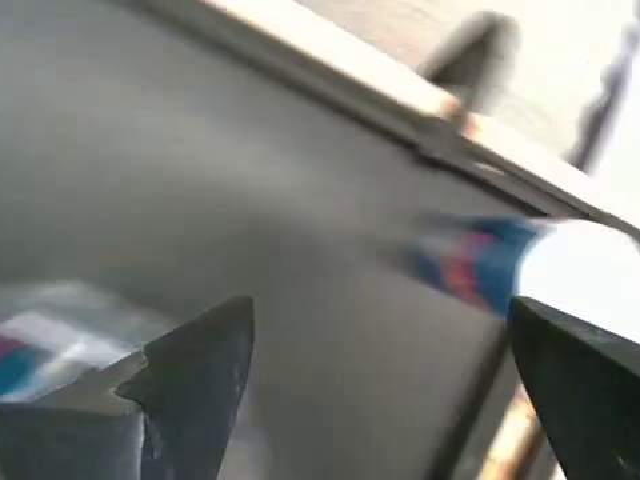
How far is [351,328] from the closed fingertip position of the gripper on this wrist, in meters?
0.187

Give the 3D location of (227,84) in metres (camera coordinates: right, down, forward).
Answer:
(-0.058, -0.098, 0.273)

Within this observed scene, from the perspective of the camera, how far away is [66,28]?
26.1cm

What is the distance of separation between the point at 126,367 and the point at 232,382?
0.087ft

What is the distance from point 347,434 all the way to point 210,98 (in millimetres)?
241

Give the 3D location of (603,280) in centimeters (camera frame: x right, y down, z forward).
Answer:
(11.4, 1.6, 16.7)

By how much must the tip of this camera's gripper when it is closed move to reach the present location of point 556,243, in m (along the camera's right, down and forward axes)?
(0.078, -0.018, 0.056)

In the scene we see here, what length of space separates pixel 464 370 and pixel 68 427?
296 millimetres

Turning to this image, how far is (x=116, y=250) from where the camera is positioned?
271 mm

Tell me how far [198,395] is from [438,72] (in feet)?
0.917

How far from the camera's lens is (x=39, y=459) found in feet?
0.135

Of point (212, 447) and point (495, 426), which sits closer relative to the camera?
point (212, 447)

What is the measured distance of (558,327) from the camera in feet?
0.268

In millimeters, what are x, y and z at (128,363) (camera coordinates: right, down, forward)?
(-31, 20, 70)

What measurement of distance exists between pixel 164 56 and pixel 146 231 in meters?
0.109

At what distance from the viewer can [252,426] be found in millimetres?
287

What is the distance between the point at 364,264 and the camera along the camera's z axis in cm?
28.9

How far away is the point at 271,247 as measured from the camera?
0.925 ft

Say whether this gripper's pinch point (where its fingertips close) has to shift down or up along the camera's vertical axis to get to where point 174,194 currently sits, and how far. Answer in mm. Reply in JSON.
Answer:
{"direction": "up", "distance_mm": 48}

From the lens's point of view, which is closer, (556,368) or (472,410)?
(556,368)

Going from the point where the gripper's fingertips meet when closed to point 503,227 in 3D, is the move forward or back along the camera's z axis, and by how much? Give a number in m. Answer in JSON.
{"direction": "forward", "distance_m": 0.102}

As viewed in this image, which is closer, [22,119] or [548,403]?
[548,403]

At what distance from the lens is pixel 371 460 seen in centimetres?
29.7

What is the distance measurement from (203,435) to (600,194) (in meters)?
0.302

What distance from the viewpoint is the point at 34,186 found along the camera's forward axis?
0.868 feet
